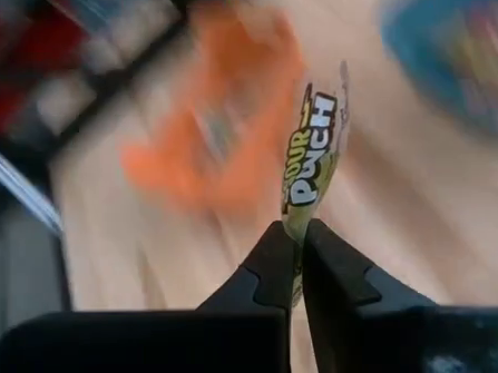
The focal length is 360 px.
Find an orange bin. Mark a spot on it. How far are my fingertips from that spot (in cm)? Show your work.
Where the fingertips would meet: at (299, 235), depth ≈ 10.9 cm
Orange bin: at (243, 61), depth ≈ 42.9 cm
Forward = object depth - fingertip depth = 42.9 - 10.9 = 32.0 cm
Right of the fingertips ≈ -3.5 cm
Down from the fingertips ≈ -15.1 cm
Total distance = sqrt(forward^2 + right^2 + down^2) = sqrt(32.0^2 + (-3.5)^2 + (-15.1)^2) = 35.6 cm
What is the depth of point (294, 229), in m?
0.096
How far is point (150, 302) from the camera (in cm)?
38.2
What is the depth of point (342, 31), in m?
0.381
